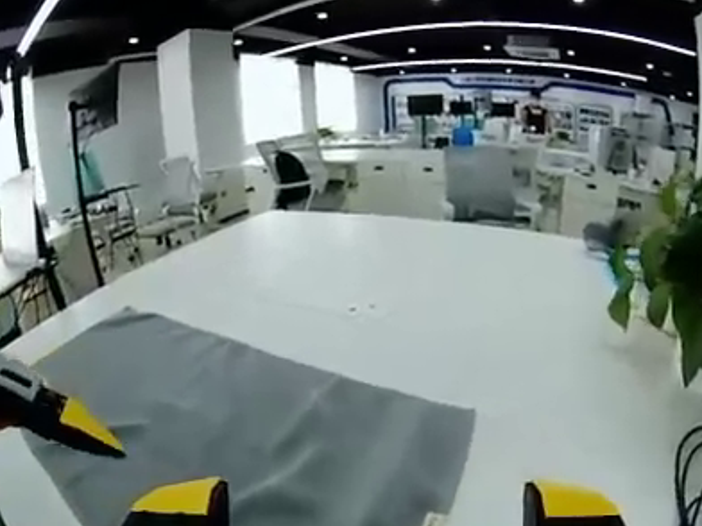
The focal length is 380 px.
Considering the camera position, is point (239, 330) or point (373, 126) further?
point (373, 126)

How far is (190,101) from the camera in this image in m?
3.93

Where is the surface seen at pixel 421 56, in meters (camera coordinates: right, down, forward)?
(1.223, -3.820, 6.051)

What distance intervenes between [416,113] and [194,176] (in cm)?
362.6

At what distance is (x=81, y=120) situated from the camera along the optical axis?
1.66m

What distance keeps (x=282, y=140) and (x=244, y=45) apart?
3406 mm

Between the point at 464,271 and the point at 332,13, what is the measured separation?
521.5 centimetres

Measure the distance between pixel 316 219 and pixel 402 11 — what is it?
187.57 inches

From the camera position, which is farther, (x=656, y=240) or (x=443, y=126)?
(x=443, y=126)

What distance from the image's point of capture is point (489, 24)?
13.958 ft

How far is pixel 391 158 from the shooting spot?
9.592ft

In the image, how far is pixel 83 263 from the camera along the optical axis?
206.5cm

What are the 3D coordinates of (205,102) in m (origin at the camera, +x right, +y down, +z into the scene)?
(-1.781, -2.018, 4.101)

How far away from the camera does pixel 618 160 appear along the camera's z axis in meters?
2.65

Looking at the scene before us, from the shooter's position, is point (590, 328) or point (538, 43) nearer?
point (590, 328)

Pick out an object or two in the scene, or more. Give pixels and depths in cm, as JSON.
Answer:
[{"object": "grey towel", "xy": [258, 437], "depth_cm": 36.1}]

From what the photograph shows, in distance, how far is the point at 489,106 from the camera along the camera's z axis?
5342 millimetres

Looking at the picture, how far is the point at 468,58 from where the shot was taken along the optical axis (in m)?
5.72
